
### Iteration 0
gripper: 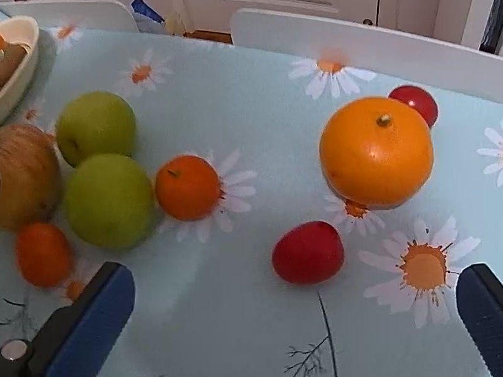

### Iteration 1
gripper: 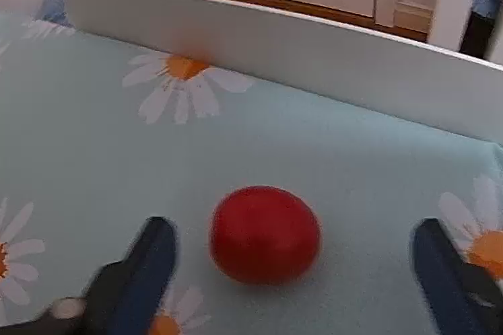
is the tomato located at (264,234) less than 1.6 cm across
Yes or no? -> no
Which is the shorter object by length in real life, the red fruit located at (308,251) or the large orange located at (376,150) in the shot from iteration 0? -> the red fruit
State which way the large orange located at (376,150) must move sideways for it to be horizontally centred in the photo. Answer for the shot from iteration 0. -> left
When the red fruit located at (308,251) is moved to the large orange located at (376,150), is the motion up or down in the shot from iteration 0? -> up
